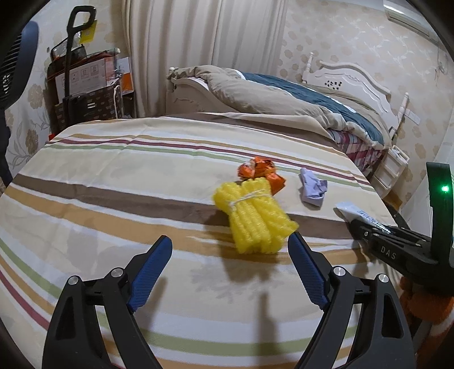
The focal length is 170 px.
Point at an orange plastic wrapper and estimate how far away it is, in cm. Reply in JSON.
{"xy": [260, 167], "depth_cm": 20.3}
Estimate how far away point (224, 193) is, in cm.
15.4
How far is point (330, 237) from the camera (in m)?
0.178
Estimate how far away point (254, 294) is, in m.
0.125
